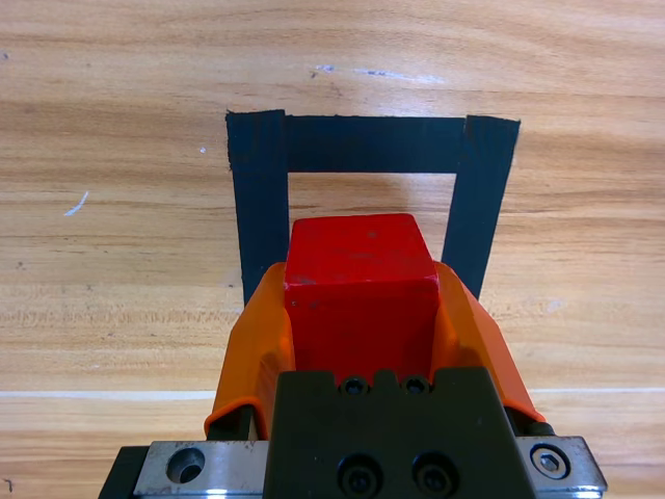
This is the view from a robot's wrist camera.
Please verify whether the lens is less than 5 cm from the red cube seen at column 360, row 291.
No
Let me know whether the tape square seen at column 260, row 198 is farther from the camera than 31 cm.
No
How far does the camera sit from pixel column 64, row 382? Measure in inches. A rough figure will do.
Pixel column 64, row 382 sits about 8 in away.
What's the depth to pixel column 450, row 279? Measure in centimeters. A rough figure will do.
Maybe 12 cm.
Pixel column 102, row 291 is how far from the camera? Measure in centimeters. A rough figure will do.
17 cm or so.
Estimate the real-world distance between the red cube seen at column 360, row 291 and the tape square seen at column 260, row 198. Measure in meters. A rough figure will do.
Close to 0.06 m.
